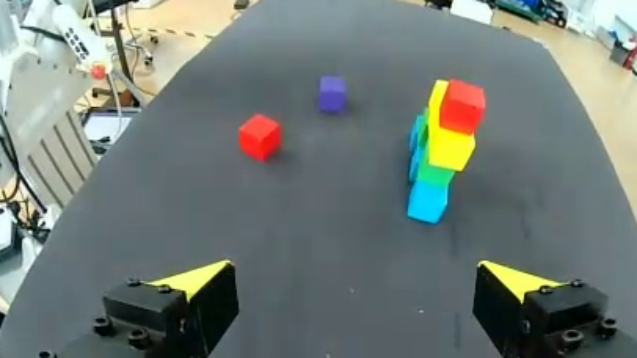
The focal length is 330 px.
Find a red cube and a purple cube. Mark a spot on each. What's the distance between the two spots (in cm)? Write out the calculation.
Red cube: at (261, 131), depth ≈ 31.3 cm
Purple cube: at (331, 84), depth ≈ 38.7 cm
Difference across the image ≈ 8.6 cm
Depth difference = 38.7 - 31.3 = 7.4 cm
Total distance = sqrt(difference across the image^2 + depth difference^2) = sqrt(8.6^2 + 7.4^2) = 11.3 cm
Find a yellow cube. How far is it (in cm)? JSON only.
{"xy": [449, 149], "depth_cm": 26.3}
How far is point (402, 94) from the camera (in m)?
0.45
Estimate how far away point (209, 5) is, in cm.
241.1
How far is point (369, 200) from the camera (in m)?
0.31
